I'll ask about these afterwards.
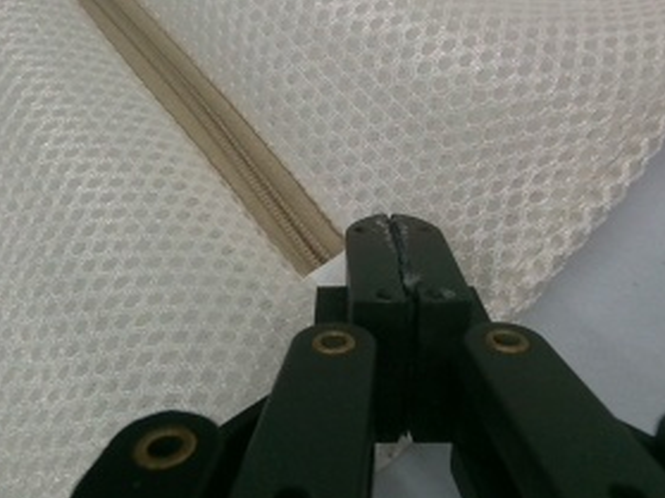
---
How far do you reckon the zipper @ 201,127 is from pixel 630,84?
About 9.1 cm.
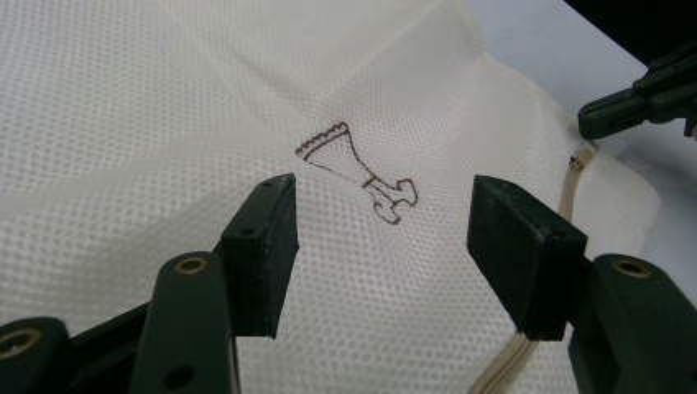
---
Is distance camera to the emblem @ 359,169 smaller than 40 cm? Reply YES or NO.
YES
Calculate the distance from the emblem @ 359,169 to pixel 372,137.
Close to 3.0 cm.
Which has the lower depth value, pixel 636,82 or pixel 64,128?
Pixel 64,128, it seems.
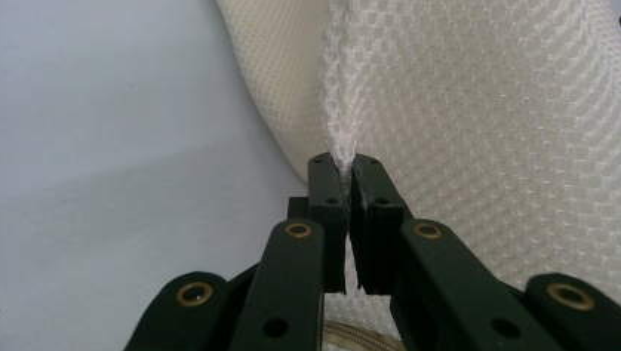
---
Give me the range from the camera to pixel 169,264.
The camera is 15.0 cm from pixel 169,264.
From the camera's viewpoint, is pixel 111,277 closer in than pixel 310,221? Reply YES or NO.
NO
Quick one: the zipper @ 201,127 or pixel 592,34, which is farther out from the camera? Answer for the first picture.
I'd go with the zipper @ 201,127.
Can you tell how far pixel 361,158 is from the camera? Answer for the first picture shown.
10.1 cm, roughly.
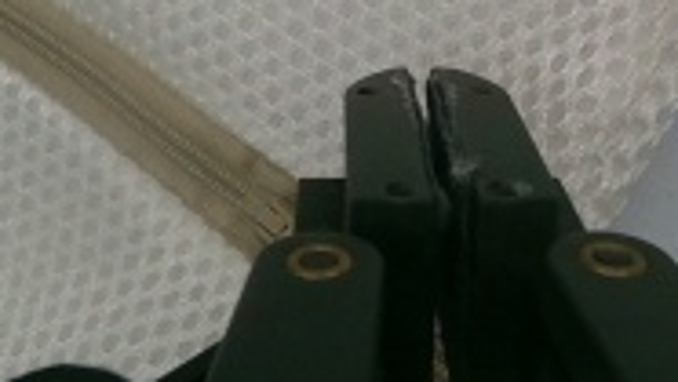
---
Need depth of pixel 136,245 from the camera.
The depth is 12.1 cm.
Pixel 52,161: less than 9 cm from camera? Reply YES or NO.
NO
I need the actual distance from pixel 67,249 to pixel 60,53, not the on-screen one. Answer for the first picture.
I get 6.4 cm.
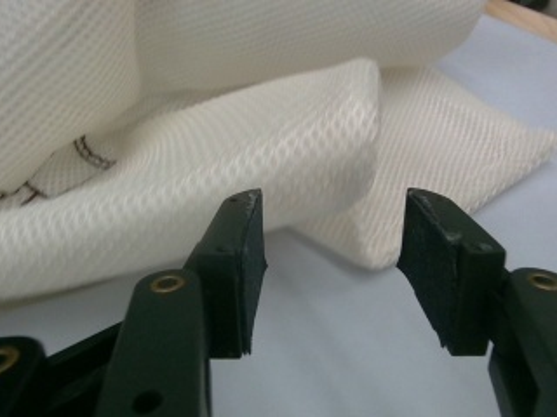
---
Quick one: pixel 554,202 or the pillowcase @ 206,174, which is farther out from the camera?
Pixel 554,202 is the farther one.
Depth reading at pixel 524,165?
20.8 cm.
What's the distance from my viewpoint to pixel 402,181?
Maybe 21.7 cm.
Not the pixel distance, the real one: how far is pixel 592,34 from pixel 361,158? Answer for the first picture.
Roughly 4.8 cm.
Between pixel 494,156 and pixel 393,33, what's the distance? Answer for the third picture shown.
Somewhere around 6.8 cm.
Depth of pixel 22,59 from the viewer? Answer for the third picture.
16.2 cm.
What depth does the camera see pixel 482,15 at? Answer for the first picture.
Close to 9.5 cm.
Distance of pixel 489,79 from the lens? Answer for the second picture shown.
Looks like 30.5 cm.
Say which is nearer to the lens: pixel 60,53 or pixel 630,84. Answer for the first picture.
The closer one is pixel 630,84.
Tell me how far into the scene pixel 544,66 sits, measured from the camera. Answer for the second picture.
I'd estimate 34.6 cm.
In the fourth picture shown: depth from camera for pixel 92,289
That's 12.4 cm.
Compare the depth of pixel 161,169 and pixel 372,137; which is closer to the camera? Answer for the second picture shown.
The nearer one is pixel 161,169.
